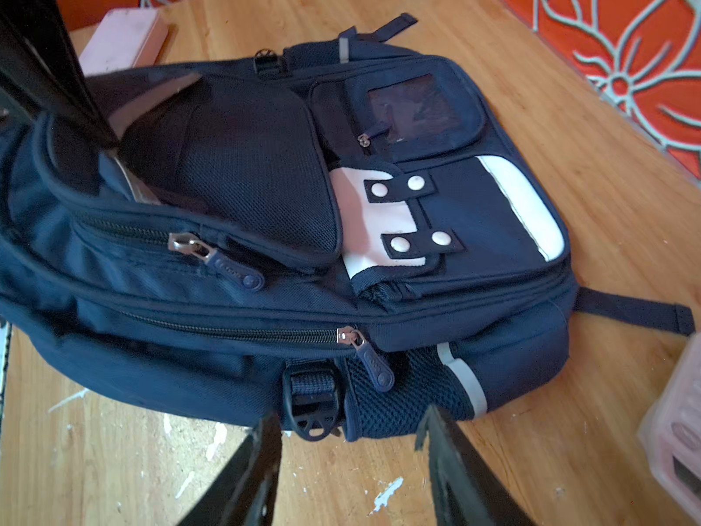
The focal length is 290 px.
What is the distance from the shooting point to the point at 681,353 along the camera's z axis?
9.84 inches

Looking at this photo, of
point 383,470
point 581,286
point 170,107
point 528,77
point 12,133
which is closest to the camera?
point 12,133

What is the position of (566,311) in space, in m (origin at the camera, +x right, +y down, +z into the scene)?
(0.159, 0.033, 0.216)

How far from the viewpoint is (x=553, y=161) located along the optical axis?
33.2 centimetres

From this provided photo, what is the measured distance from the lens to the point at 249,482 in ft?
0.225

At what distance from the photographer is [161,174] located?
0.172 meters

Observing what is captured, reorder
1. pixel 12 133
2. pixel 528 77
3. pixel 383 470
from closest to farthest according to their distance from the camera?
pixel 12 133, pixel 383 470, pixel 528 77

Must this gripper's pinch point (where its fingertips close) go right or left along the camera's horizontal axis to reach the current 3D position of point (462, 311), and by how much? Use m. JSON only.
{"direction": "right", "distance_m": 0.077}

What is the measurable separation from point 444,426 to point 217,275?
4.79 inches

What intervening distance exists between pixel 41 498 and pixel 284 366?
24.2 centimetres

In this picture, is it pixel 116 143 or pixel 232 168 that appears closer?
pixel 116 143

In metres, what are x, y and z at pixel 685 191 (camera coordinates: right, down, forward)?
(0.358, -0.072, 0.308)

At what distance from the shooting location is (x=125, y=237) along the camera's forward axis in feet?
0.430

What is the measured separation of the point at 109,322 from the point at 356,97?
0.292m

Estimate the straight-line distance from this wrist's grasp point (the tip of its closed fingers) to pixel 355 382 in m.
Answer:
0.088

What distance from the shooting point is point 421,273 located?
202 mm

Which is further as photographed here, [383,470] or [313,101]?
[313,101]

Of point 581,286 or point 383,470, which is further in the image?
point 581,286

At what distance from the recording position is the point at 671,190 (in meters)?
0.309

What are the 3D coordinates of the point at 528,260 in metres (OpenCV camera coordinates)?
(0.136, -0.002, 0.223)

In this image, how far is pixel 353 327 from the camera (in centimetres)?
18.0

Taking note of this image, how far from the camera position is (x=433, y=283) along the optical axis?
0.200 metres

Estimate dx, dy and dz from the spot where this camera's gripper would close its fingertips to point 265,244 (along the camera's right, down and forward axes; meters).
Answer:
(-0.044, -0.057, 0.057)

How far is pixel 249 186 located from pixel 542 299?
0.221 meters

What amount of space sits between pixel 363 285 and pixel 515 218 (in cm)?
14.8

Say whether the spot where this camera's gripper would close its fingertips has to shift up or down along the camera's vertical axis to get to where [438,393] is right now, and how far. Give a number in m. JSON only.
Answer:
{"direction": "down", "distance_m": 0.029}

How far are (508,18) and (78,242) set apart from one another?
1.923ft
